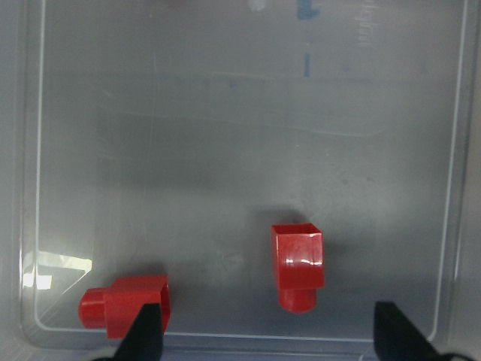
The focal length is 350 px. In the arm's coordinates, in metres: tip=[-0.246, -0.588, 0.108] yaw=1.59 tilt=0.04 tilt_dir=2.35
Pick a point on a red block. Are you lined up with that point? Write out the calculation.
Red block: pixel (297, 244)
Going straight down, the gripper lands at: (255, 247)
Offset right in the picture ≈ 0.025 m
Offset up in the picture ≈ 0.012 m
Picture right, in the arm's axes = (cos(yaw), sin(yaw)) = (cos(1.59), sin(1.59)) = (-0.019, 1.000)
Picture up, in the arm's axes = (-sin(yaw), cos(yaw)) = (-1.000, -0.019)
Move = offset right × picture right + offset up × picture up = 0.025 × (-0.019, 1.000) + 0.012 × (-1.000, -0.019) = (-0.012, 0.025) m
Target = tip + move = (-0.246, -0.588) + (-0.012, 0.025) = (-0.258, -0.563) m
Distance to move = √((-0.012)² + 0.025²) = 0.028 m
Lined up (within 0.02 m)? 0.028 ≥ 0.02, so no
